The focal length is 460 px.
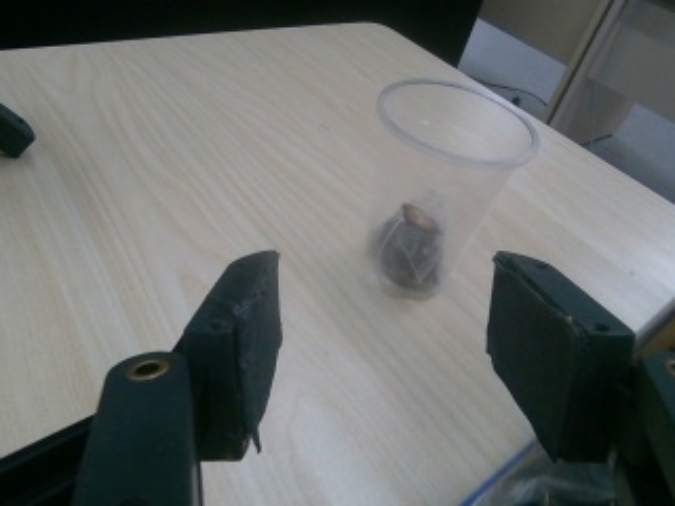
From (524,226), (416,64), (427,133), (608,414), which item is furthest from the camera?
(416,64)

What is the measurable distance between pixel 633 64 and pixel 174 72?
1.347m

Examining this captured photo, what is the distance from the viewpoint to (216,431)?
0.074 metres

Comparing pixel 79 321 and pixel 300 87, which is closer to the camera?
pixel 79 321

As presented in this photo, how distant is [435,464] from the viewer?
18.5 cm

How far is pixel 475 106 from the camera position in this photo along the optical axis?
22.1 centimetres

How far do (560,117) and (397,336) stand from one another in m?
1.493

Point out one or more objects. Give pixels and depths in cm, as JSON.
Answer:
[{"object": "cup", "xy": [446, 190], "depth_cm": 18.7}]

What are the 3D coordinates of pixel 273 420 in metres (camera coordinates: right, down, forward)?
(-0.026, 0.069, 0.188)

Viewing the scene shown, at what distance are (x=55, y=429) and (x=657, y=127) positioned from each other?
2335 mm

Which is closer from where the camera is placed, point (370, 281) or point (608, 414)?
point (608, 414)

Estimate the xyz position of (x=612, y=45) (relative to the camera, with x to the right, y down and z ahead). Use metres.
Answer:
(0.772, -0.583, 1.266)

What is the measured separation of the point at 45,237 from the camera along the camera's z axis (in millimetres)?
239

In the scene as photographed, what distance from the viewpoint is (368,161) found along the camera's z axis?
328mm

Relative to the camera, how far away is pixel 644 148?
177.0 centimetres

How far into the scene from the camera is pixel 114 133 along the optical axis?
0.309 meters

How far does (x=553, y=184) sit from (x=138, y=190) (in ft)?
0.959

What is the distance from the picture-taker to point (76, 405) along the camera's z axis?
18.1cm
